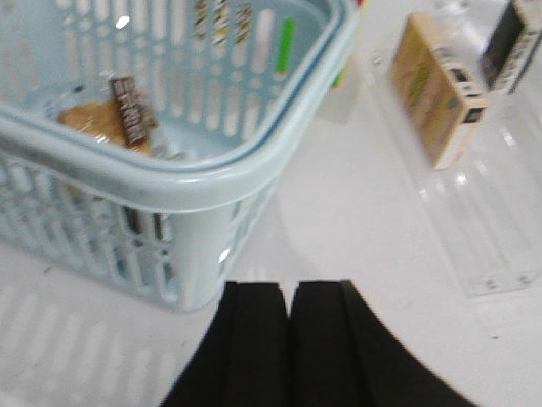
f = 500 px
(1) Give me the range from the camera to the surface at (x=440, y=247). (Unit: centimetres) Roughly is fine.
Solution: Approximately 45 cm
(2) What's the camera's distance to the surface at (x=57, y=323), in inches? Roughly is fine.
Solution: Approximately 15 in
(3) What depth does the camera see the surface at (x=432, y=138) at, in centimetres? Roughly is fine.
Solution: Approximately 50 cm
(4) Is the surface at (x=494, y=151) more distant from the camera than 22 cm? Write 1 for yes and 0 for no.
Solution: 1
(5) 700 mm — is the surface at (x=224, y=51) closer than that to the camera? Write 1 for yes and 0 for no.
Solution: 1
